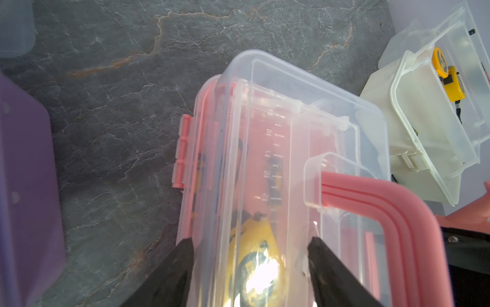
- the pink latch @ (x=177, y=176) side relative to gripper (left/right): left
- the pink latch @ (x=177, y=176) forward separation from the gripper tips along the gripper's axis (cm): 8
